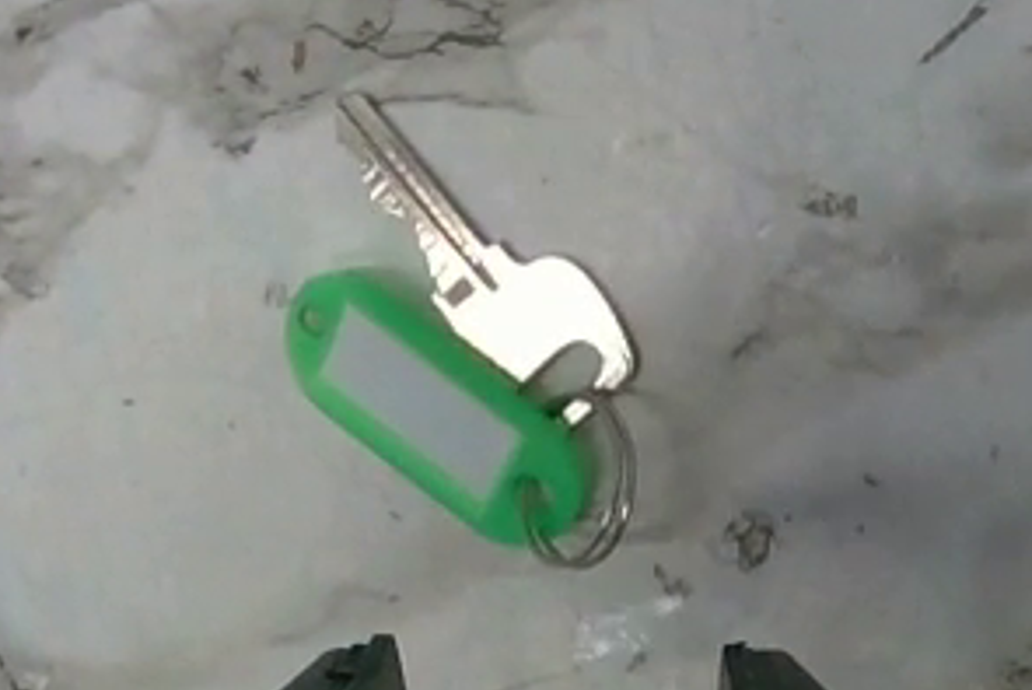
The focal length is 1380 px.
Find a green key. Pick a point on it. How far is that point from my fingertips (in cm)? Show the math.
Where the fingertips would meet: pixel (554, 684), depth ≈ 14.9 cm
Green key: pixel (376, 355), depth ≈ 18.5 cm
Forward = object depth - fingertip depth = 18.5 - 14.9 = 3.6 cm
Right of the fingertips ≈ -2.6 cm
Down from the fingertips ≈ -3.9 cm
Distance = √(forward² + right² + down²) = √(3.6² + (-2.6)² + (-3.9)²) = 5.9 cm
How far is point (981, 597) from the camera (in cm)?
16.8
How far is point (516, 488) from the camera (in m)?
0.184
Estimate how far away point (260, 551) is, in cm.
20.8
